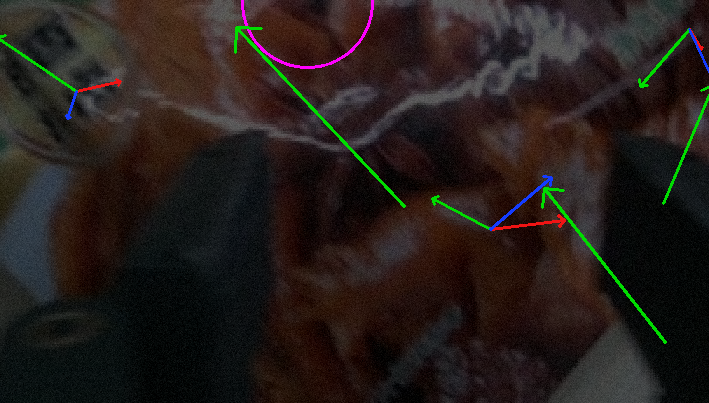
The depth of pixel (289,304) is 121 mm.
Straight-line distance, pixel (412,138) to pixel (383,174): 8 mm.
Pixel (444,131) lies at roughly 128 mm from the camera.
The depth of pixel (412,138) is 127 mm.
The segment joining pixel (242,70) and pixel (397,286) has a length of 42 mm.
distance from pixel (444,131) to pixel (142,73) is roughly 49 mm
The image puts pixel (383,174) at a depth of 126 mm.
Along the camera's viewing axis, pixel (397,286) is 125 mm out.
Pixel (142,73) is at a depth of 119 mm.
